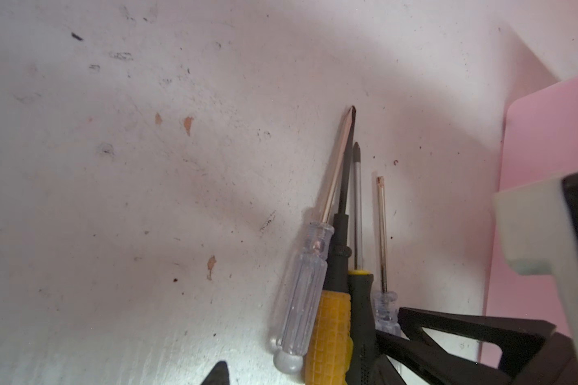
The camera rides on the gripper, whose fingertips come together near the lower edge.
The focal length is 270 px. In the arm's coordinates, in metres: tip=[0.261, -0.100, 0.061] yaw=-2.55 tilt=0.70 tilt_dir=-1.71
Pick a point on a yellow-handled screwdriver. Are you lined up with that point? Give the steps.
Yellow-handled screwdriver: at (326, 359)
Spot straight below the gripper: (244, 333)
Gap right in the image ≈ 0.037 m
Gap up in the image ≈ -0.013 m
Image right, in the arm's axes = (cos(yaw), sin(yaw)) = (cos(-2.55), sin(-2.55)) = (-0.830, -0.558)
Image up, in the arm's axes = (-sin(yaw), cos(yaw)) = (0.558, -0.830)
Move = gap right · image right + gap up · image up = 0.037 · (-0.830, -0.558) + (-0.013) · (0.558, -0.830) = (-0.038, -0.010) m
Target = tip + move = (0.261, -0.100) + (-0.038, -0.010) = (0.223, -0.110) m
Length of the move = √((-0.038)² + (-0.010)²) = 0.039 m
Lined up (within 0.02 m)? 0.039 ≥ 0.02, so no
